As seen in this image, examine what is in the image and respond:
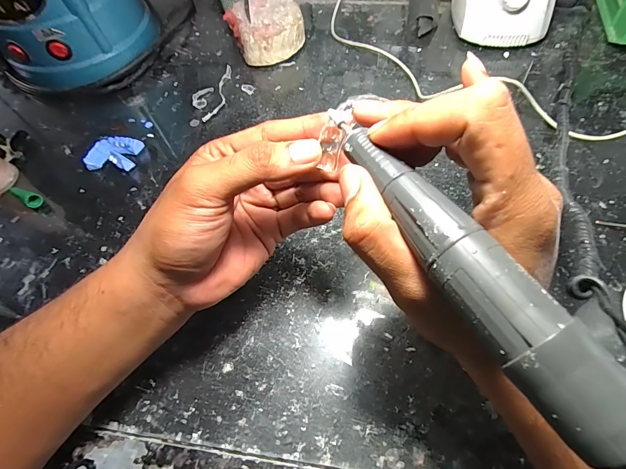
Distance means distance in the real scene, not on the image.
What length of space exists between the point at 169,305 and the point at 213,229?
0.191ft

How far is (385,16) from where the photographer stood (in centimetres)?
47.3

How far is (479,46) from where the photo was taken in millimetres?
413

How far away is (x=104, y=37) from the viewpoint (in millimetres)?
415

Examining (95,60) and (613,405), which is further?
(95,60)

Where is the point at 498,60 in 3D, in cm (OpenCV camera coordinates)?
(22.4, -20.9, 40.4)

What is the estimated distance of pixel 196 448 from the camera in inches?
9.11

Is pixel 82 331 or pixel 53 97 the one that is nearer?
pixel 82 331

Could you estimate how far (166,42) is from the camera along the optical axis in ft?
1.580

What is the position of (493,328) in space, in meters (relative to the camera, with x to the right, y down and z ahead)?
(0.058, 0.030, 0.103)

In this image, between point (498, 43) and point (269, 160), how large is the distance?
15.01 inches

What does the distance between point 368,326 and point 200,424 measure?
137 millimetres

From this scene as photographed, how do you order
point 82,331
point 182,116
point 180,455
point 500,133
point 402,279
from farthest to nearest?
point 182,116, point 180,455, point 82,331, point 402,279, point 500,133

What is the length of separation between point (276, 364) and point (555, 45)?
1.589 feet

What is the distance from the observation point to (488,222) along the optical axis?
0.399ft

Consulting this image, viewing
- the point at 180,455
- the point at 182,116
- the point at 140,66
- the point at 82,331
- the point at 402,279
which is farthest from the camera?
the point at 140,66

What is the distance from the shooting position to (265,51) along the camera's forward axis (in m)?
0.422

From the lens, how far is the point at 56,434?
208 mm

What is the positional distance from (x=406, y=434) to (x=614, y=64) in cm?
47.0

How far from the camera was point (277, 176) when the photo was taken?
180mm

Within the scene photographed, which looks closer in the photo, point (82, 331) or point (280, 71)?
point (82, 331)

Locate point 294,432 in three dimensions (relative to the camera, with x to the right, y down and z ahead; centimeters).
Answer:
(-1.2, 13.5, 22.7)

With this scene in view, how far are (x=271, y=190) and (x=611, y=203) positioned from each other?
302 mm
